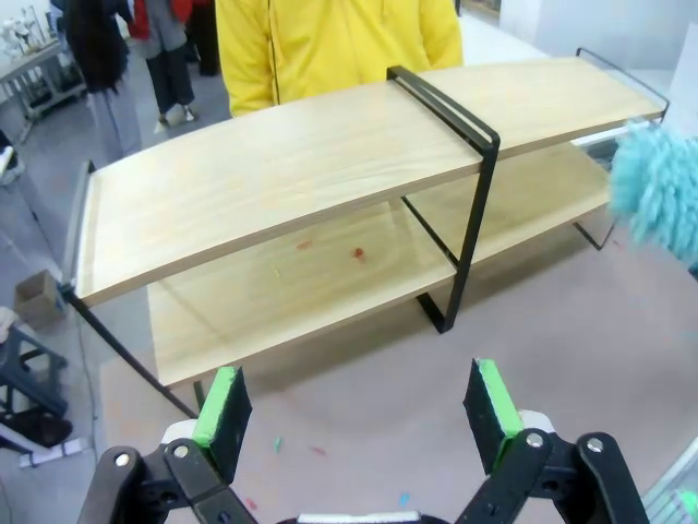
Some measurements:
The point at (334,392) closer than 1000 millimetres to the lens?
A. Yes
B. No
A. Yes
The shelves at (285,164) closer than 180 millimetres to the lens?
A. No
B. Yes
A. No
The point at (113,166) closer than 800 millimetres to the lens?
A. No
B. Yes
B. Yes
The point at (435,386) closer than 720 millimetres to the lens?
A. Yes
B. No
A. Yes
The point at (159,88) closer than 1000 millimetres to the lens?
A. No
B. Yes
A. No
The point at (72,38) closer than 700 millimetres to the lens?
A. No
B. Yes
A. No
